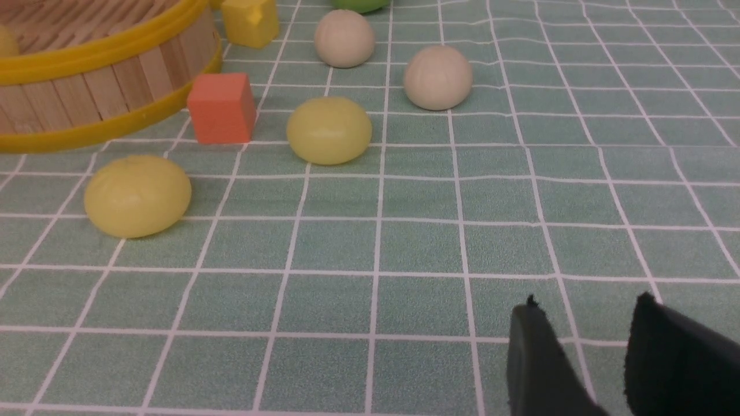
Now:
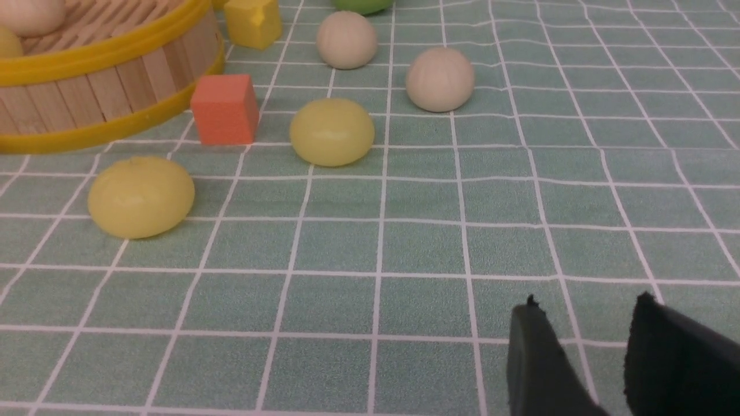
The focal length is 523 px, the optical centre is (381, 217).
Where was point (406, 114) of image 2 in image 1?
[404, 112]
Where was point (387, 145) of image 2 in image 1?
[385, 144]
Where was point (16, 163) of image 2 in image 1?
[12, 162]
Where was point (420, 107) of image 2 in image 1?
[418, 105]
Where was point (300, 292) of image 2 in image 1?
[297, 291]
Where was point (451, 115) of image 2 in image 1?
[448, 114]
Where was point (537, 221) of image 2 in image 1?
[535, 219]
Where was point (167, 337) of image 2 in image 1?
[164, 337]
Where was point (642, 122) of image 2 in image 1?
[640, 120]
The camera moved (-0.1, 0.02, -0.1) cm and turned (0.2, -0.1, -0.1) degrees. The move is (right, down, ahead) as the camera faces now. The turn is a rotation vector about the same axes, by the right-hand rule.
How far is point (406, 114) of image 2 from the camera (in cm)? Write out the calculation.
In image 1: (404, 112)
Lens distortion: small
With the camera's turn undone = (404, 112) rotated by (-0.2, 0.1, 0.1) degrees = (405, 114)
Shift in x = 405 − 406 = -1 px, too small to triangulate
Depth by eye ≈ 39.3 cm
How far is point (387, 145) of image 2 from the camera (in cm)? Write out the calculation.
In image 1: (385, 144)
Lens distortion: small
With the camera's turn undone = (385, 144) rotated by (-0.2, 0.1, 0.1) degrees = (386, 146)
Shift in x = 386 − 387 = -1 px, too small to triangulate
Depth by eye ≈ 36.4 cm
